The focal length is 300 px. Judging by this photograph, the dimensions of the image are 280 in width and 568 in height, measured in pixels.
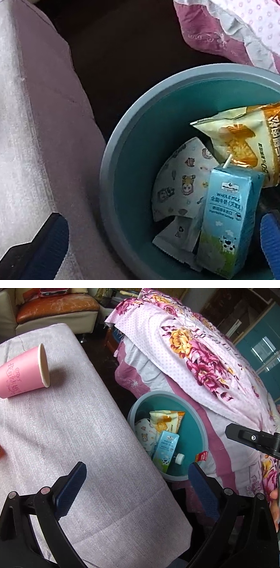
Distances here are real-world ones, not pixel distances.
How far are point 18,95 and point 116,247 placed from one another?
0.634 feet

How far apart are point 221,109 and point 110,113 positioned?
642 mm

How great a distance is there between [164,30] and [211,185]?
809 mm

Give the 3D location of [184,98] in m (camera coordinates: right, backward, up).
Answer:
(0.049, -0.328, 0.046)

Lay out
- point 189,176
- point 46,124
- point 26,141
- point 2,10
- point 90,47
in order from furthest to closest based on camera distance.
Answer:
point 90,47 → point 2,10 → point 189,176 → point 46,124 → point 26,141

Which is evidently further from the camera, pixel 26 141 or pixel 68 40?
pixel 68 40

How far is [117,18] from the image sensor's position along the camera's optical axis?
1086 millimetres

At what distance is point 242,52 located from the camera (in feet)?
1.663

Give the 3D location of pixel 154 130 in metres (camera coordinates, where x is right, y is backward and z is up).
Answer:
(0.016, -0.341, 0.011)

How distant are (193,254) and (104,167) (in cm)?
14.3

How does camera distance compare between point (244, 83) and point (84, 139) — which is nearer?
point (244, 83)

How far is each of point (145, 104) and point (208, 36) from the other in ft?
1.139

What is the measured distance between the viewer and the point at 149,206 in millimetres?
370

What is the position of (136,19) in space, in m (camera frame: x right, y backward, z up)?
(-0.019, -1.050, 0.447)

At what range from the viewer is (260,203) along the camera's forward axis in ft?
1.051

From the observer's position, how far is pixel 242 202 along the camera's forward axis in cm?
27.9

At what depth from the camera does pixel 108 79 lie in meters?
1.001

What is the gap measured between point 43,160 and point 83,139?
97mm

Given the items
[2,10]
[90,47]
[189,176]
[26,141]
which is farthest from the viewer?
[90,47]

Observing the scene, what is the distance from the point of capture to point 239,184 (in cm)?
28.0

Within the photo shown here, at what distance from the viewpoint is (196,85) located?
0.315 metres

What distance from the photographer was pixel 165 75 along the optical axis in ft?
3.049

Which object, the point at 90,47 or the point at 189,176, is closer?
the point at 189,176
